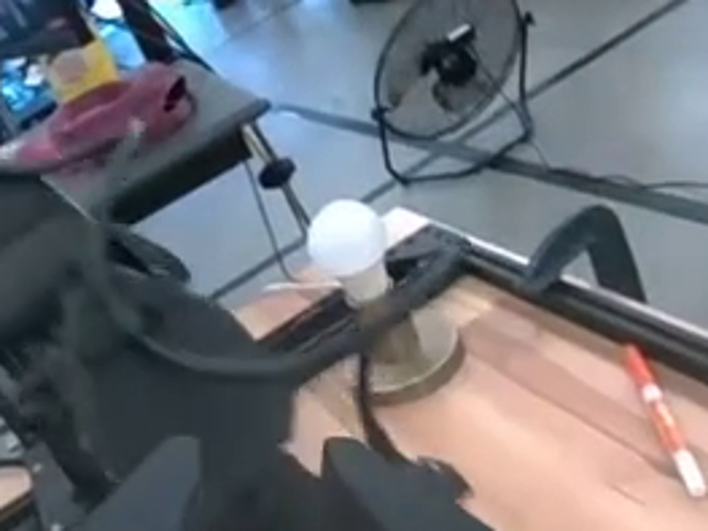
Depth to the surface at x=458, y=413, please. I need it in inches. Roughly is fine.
26

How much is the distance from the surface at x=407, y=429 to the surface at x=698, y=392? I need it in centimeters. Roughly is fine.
19

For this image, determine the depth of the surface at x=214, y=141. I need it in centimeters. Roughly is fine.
100

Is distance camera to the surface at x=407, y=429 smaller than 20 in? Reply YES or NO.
NO

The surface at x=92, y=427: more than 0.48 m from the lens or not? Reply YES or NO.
NO

